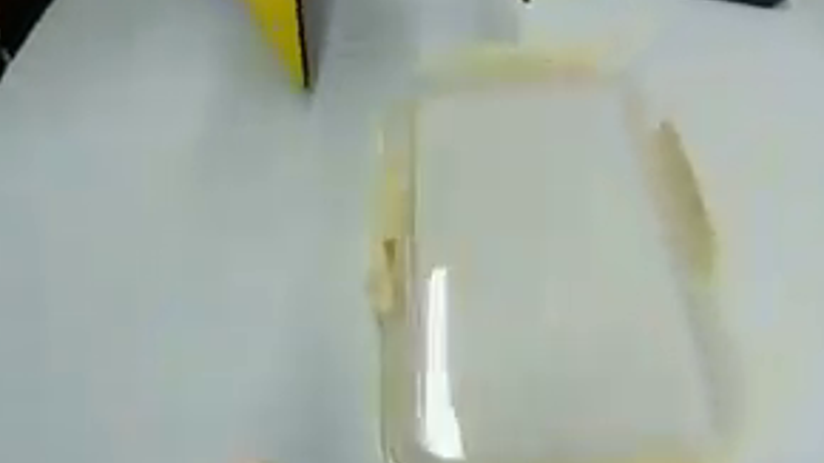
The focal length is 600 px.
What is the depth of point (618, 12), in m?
0.308
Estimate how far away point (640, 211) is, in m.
0.223
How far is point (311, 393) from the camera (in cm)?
17.0
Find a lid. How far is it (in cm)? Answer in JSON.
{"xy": [552, 399], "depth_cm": 17.5}
